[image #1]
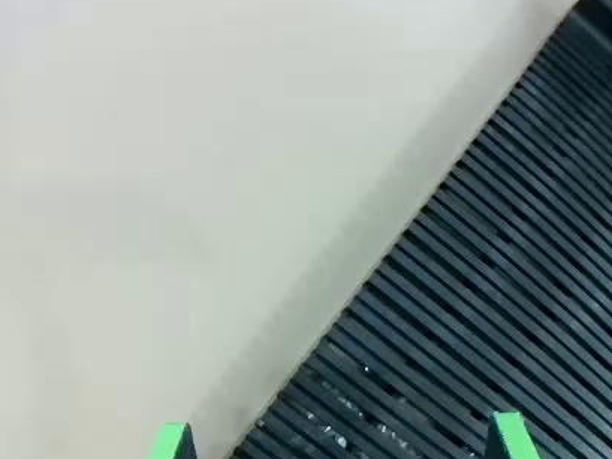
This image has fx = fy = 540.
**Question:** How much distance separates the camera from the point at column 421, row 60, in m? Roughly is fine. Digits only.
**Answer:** 0.30

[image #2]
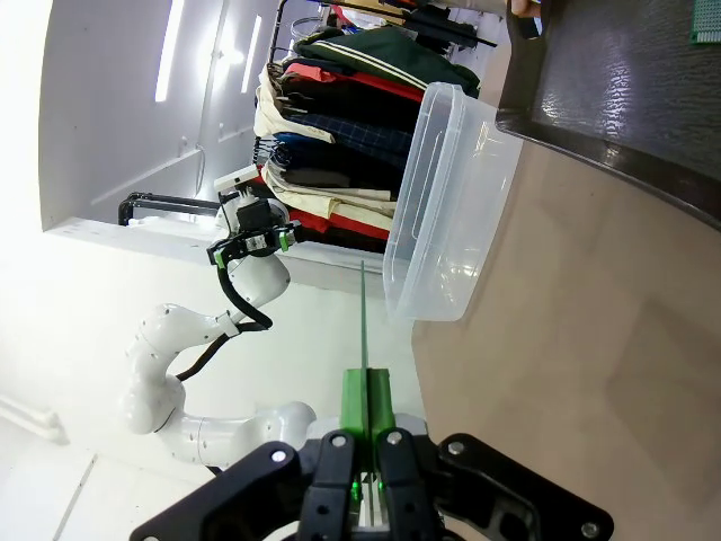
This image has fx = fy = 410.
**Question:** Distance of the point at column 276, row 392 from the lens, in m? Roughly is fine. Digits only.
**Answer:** 2.10

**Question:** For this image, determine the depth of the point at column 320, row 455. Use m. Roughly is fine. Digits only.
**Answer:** 0.11

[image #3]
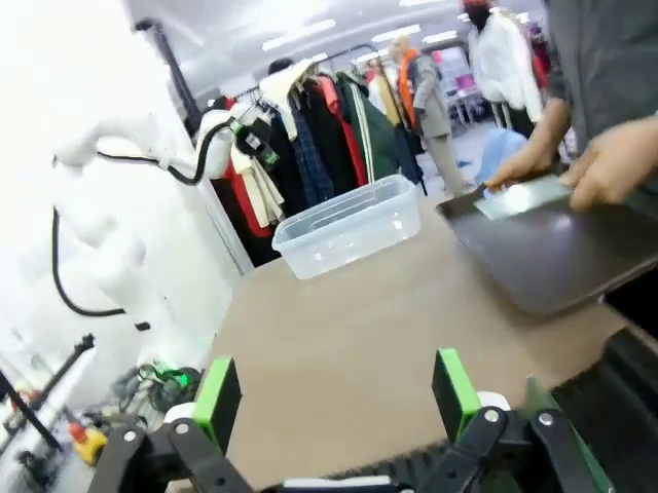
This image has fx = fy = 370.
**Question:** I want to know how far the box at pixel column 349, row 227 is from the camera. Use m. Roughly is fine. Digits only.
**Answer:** 0.74

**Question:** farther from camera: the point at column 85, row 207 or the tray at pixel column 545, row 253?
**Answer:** point at column 85, row 207

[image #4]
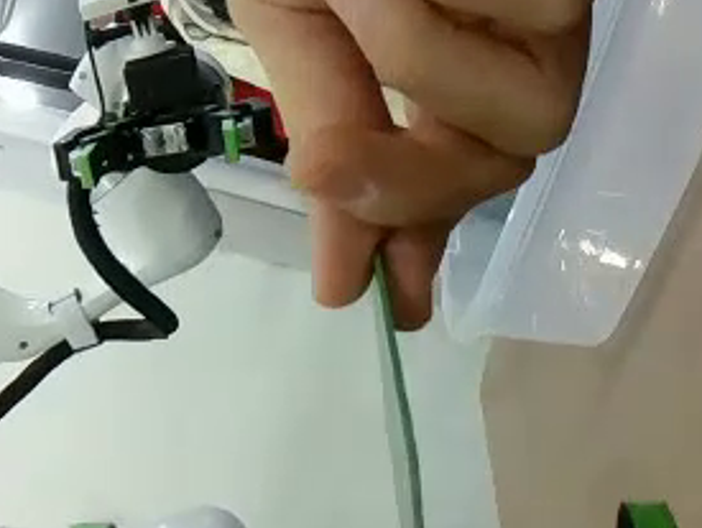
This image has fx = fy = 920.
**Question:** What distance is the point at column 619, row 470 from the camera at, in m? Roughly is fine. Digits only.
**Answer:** 0.52

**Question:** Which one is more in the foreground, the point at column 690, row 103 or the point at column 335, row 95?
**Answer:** point at column 335, row 95

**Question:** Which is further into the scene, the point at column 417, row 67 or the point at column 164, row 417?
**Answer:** point at column 164, row 417

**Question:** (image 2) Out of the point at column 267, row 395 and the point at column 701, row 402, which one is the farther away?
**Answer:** point at column 267, row 395

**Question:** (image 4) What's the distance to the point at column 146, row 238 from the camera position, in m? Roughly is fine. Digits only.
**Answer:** 0.75

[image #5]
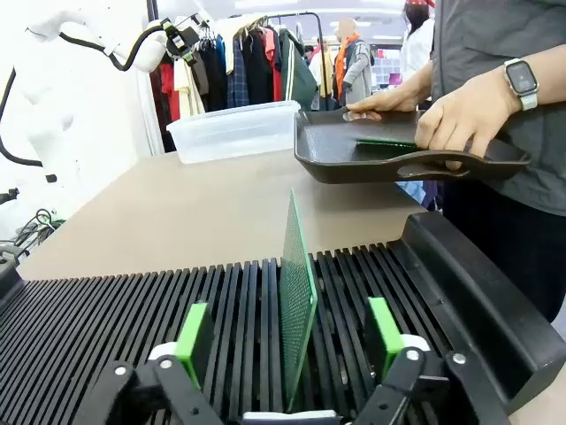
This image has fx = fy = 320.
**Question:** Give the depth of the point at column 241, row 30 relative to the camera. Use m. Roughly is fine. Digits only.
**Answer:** 1.70

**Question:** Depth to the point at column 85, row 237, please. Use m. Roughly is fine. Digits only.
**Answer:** 0.41

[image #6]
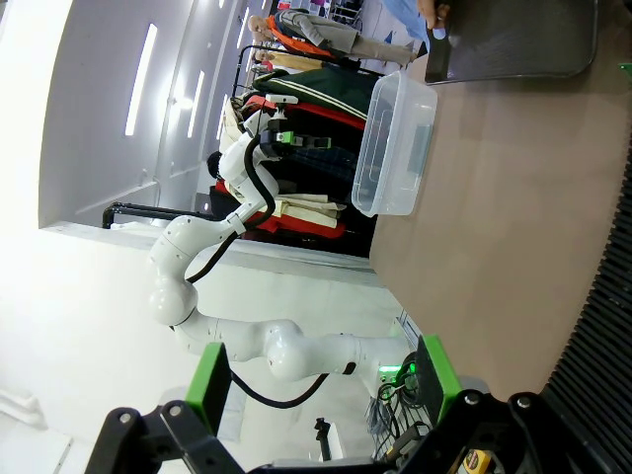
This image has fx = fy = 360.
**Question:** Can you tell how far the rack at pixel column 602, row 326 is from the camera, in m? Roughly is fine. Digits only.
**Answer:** 0.25

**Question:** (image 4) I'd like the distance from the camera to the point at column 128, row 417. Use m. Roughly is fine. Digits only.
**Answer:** 2.01

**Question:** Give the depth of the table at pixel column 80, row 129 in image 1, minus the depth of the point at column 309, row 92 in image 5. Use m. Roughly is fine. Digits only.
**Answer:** -1.58

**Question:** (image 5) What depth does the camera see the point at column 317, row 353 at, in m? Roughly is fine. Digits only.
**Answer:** 0.18

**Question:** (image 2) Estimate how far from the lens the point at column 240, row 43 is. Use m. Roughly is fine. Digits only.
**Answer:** 4.11

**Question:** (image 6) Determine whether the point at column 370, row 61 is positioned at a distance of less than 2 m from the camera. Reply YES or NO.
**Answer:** NO

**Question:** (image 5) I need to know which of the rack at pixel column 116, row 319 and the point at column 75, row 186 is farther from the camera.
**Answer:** point at column 75, row 186

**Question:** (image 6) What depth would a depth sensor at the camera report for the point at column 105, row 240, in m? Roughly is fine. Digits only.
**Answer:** 1.85

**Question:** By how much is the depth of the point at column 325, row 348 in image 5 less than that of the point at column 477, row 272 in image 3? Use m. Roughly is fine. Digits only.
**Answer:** 0.37

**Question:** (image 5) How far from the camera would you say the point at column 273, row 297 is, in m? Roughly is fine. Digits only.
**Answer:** 0.23

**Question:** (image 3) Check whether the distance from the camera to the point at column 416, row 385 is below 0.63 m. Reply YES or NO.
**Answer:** YES

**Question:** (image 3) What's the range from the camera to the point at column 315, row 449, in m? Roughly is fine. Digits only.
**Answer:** 0.36

